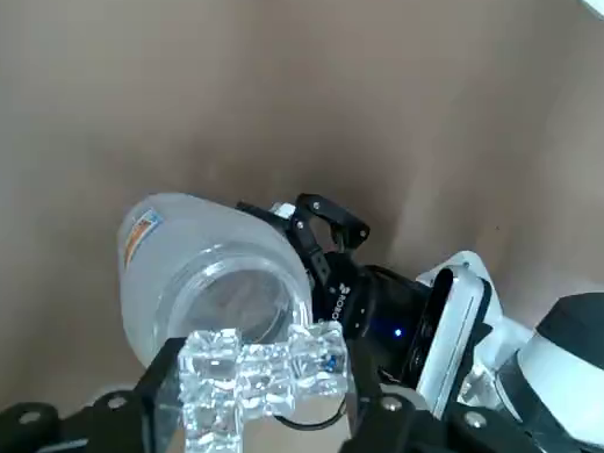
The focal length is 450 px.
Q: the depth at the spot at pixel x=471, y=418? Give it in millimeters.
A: 100 millimeters.
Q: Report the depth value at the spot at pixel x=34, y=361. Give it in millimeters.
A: 366 millimeters.
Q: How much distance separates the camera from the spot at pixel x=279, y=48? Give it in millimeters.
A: 418 millimeters.
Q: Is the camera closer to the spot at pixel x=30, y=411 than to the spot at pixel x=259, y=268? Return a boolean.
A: True
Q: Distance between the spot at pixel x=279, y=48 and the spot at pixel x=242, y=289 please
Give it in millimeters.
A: 302 millimeters.
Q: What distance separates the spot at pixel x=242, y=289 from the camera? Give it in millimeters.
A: 186 millimeters.
